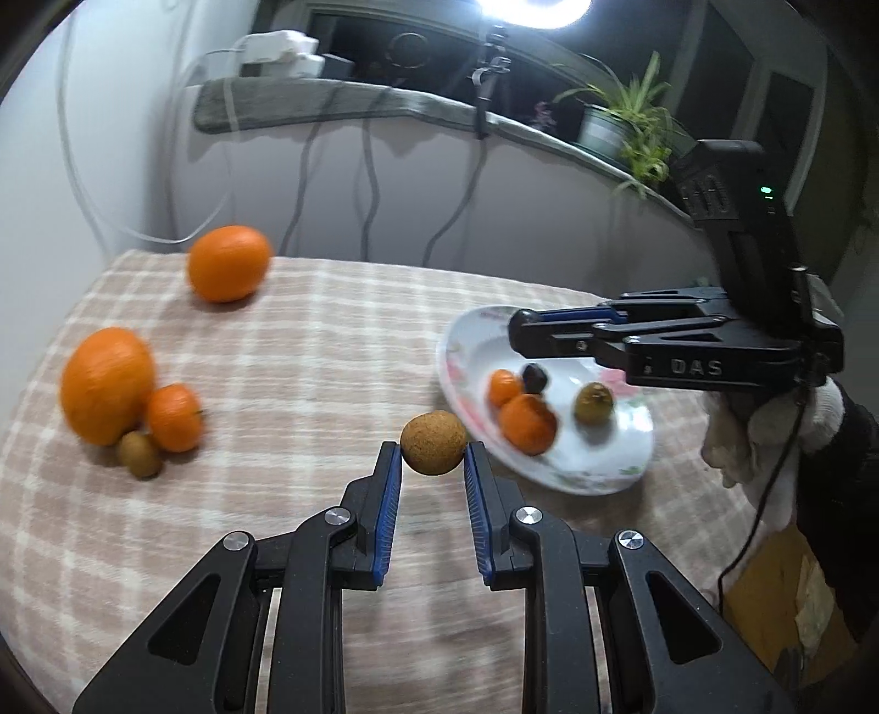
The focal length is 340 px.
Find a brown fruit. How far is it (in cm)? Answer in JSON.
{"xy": [432, 442], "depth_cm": 11.9}
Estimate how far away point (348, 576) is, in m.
0.066
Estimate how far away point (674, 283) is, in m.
0.722
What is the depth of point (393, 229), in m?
0.506
